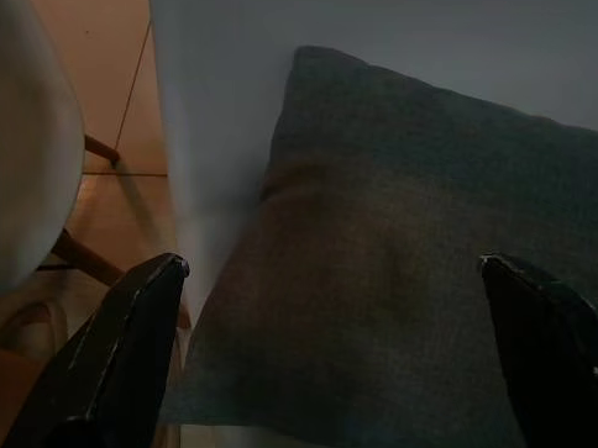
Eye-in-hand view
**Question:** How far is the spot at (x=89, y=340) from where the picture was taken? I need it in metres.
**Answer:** 0.078 metres

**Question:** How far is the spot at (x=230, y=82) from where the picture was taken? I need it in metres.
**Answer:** 0.329 metres

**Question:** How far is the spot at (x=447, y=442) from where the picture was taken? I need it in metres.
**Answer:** 0.219 metres

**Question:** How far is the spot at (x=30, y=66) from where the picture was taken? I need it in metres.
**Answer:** 0.434 metres

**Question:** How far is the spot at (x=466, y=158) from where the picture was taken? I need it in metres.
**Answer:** 0.273 metres

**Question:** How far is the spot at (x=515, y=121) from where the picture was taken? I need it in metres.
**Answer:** 0.296 metres

